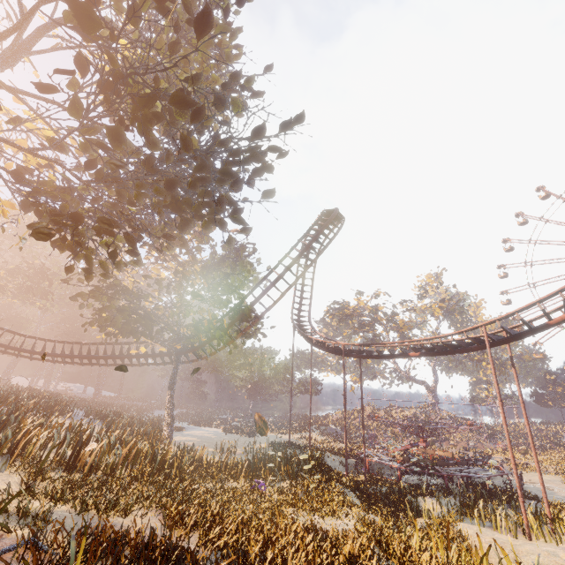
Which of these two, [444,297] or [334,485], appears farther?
[444,297]

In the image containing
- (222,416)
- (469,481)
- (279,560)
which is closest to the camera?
(279,560)

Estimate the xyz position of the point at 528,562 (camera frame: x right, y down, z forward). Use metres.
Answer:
(8.85, 10.09, 10.17)

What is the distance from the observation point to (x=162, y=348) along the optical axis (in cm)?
2338

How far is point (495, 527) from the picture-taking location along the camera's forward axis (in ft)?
45.6

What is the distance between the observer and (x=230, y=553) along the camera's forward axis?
5.84 meters

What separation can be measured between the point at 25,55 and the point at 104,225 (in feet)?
15.9

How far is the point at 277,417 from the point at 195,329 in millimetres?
51004

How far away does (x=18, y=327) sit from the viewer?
160 ft

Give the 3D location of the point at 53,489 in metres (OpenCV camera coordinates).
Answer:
(-5.58, 5.04, 6.88)

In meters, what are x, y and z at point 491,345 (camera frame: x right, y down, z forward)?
(11.82, 3.58, 16.00)

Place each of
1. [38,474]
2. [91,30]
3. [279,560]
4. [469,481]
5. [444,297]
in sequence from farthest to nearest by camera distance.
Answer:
[444,297] > [469,481] > [38,474] > [279,560] > [91,30]

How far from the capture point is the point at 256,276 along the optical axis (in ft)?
94.2

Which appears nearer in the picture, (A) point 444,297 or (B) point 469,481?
(B) point 469,481

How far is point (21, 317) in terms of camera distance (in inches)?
1932

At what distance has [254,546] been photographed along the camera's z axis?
18.9ft

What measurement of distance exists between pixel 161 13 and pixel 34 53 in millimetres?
4126

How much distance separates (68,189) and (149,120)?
3.38 m

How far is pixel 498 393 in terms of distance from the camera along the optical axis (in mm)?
14328

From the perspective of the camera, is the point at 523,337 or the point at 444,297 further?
the point at 444,297

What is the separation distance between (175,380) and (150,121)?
23.1 m

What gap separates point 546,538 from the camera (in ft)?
41.1

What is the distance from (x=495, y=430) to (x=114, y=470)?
6813 cm
